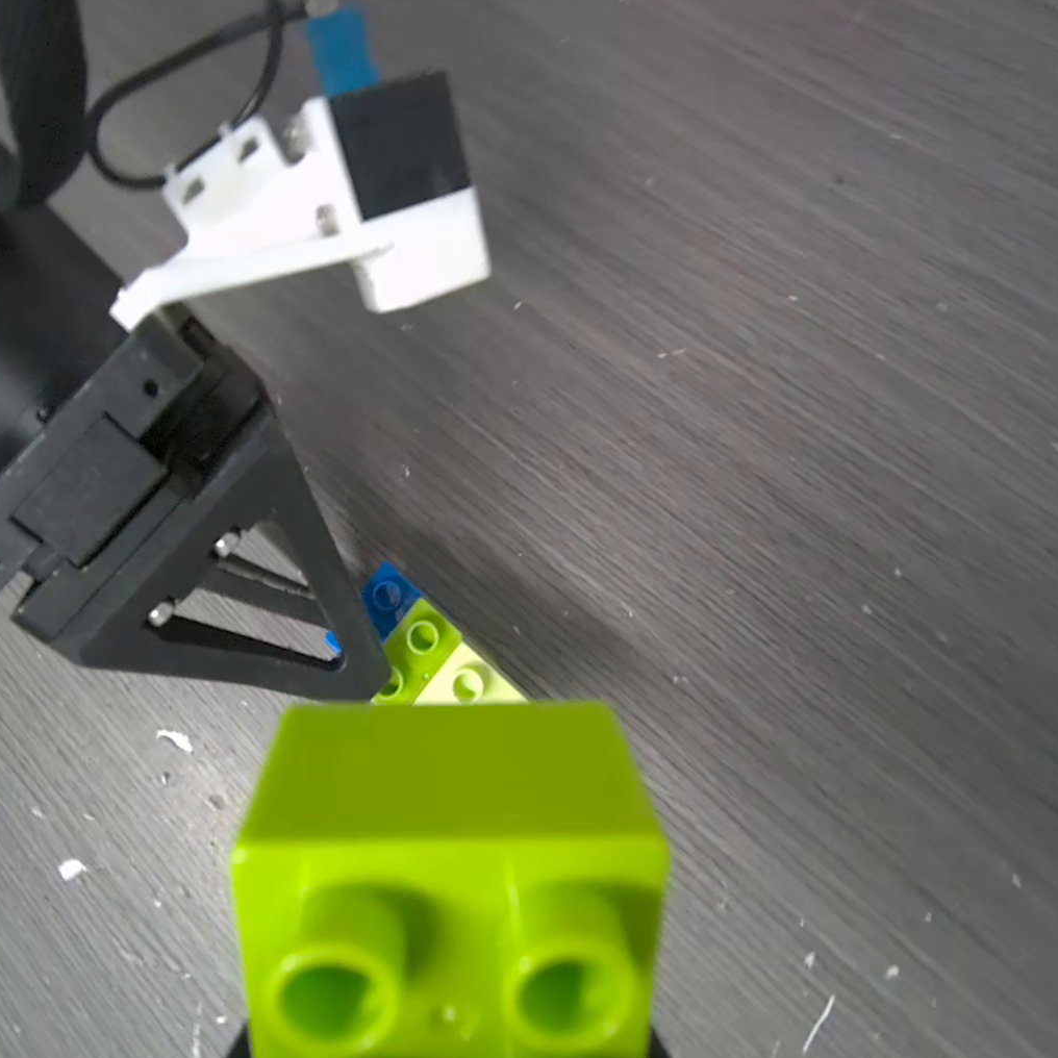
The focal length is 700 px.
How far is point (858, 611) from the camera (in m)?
0.214
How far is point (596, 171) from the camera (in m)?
0.261
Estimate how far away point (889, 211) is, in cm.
23.2
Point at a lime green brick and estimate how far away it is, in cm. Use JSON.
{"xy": [451, 856], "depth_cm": 5.7}
